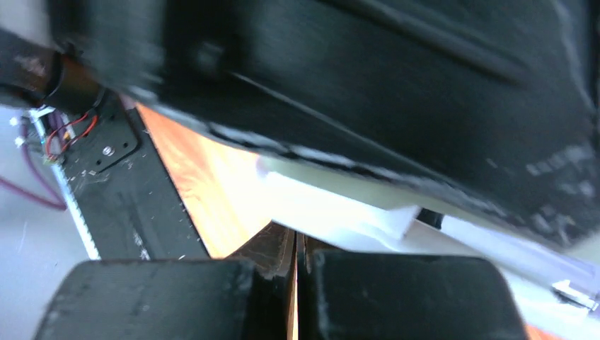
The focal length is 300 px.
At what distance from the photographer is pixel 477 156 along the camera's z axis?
0.05 metres

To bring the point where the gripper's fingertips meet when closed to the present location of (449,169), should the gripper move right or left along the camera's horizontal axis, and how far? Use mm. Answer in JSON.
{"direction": "right", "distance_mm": 33}

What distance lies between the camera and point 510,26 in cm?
4.2

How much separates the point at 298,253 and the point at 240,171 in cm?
27.0

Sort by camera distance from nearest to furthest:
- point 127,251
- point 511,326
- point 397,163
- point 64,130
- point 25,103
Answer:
point 511,326 → point 397,163 → point 25,103 → point 127,251 → point 64,130

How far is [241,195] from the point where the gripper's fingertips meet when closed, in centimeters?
20.0

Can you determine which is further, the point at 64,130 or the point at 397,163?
the point at 64,130

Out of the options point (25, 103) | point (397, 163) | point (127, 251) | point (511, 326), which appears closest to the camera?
point (511, 326)

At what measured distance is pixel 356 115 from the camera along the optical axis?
1.91 inches

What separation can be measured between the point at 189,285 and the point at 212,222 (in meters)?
0.33

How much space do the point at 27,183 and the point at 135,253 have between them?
0.18m

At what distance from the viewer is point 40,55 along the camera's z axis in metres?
0.28

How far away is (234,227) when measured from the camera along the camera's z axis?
33.9 centimetres

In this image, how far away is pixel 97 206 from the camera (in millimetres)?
362

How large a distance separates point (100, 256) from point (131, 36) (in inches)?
15.73

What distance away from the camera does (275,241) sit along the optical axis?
90 mm

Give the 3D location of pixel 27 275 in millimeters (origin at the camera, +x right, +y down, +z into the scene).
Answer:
(-330, 131, 368)

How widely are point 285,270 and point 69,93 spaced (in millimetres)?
377

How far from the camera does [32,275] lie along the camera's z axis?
1.205 feet

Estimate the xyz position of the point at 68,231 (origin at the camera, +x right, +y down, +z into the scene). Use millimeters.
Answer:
(-278, 77, 365)

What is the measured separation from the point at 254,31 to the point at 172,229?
0.34 m

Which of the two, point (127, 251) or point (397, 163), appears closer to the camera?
point (397, 163)

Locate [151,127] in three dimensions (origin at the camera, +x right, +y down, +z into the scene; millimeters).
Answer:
(-177, -50, 367)

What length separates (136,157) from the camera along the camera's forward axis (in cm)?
36.3

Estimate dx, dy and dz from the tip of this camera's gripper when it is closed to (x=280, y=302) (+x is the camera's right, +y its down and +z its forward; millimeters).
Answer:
(3, 5, -97)

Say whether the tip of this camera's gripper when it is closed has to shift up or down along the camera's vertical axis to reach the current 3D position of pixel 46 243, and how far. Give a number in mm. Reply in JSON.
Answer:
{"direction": "down", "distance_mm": 74}

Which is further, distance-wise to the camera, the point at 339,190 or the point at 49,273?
the point at 49,273
